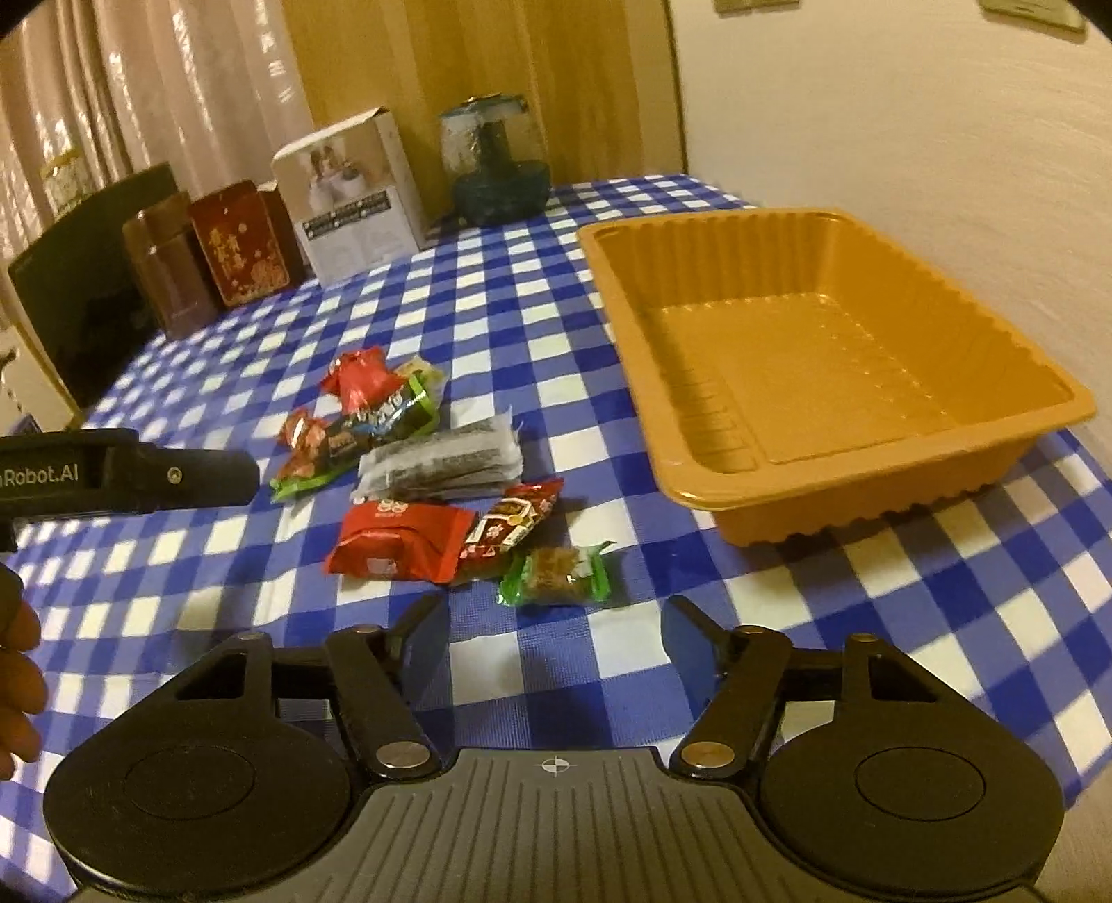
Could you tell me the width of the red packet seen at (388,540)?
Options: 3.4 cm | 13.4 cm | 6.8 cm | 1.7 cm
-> 3.4 cm
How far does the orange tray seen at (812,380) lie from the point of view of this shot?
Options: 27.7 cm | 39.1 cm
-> 27.7 cm
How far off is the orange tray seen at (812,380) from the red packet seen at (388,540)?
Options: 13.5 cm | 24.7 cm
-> 24.7 cm
